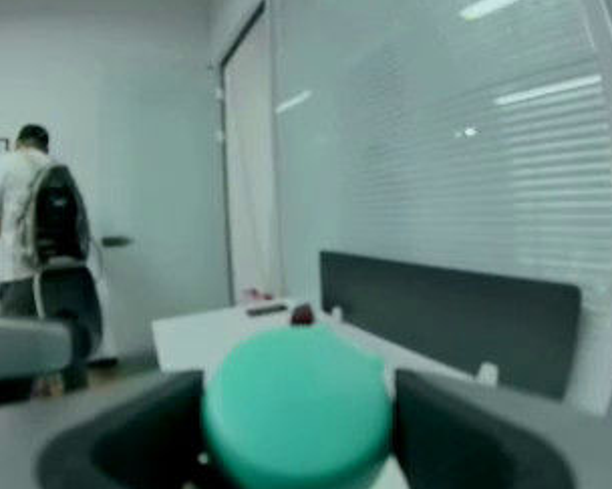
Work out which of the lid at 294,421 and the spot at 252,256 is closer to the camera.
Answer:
The lid at 294,421 is closer to the camera.
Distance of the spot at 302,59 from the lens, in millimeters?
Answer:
It's 1147 millimeters away.
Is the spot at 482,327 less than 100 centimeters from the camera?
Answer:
Yes.
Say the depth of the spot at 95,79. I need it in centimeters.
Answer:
Roughly 188.5 centimeters.
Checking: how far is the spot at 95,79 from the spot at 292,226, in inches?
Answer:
I'd say 81.7 inches.
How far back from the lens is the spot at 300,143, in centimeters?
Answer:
Maybe 121.7 centimeters.
